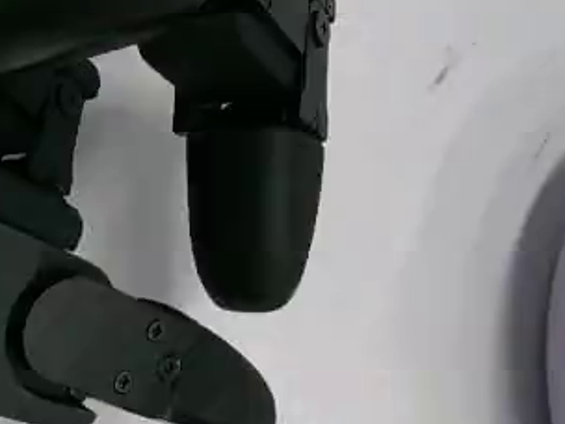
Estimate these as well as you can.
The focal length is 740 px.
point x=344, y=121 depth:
8.7 inches
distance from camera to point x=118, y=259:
7.2 inches
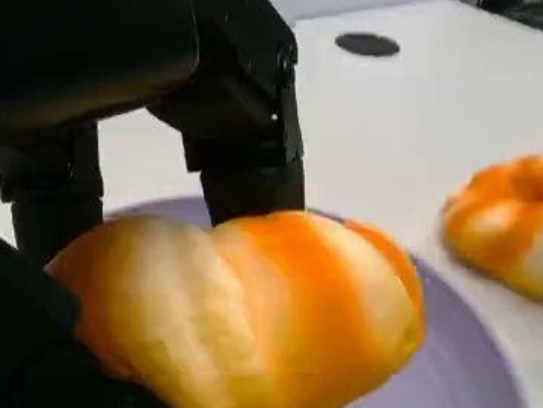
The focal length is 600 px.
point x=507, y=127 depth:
17.3 inches
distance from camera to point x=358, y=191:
14.0 inches
